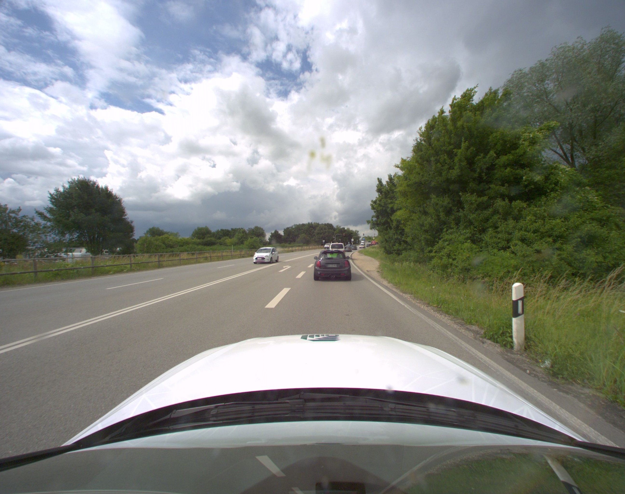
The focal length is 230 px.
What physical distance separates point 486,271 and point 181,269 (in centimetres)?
1837

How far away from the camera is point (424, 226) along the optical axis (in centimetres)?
1205

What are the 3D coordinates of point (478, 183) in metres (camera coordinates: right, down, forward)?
(7.84, -2.98, 11.35)

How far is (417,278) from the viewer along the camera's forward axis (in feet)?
34.8

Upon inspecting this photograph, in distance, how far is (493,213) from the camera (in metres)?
10.0

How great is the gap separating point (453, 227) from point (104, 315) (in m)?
12.7

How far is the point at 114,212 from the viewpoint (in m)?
37.3

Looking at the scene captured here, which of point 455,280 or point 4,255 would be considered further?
point 4,255

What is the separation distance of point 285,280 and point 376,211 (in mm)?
18189

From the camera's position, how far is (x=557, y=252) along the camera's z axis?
7.56 metres

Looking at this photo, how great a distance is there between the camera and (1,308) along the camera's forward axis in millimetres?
6228

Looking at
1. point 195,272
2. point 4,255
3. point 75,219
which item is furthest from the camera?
point 75,219

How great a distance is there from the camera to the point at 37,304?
263 inches

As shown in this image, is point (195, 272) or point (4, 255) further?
point (4, 255)

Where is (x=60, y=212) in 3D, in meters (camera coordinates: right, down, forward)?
(-36.97, -4.64, 33.69)

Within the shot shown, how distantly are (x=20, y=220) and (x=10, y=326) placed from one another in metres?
20.6

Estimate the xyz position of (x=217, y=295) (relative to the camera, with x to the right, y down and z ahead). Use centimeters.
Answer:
(-330, 161, 772)

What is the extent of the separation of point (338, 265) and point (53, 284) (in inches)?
510

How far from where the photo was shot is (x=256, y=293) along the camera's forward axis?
26.0 feet

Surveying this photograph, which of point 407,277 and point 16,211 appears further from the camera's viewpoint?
point 16,211

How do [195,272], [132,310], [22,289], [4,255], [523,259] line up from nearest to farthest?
1. [132,310]
2. [523,259]
3. [22,289]
4. [195,272]
5. [4,255]

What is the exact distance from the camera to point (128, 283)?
1086 cm

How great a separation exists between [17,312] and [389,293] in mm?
9838
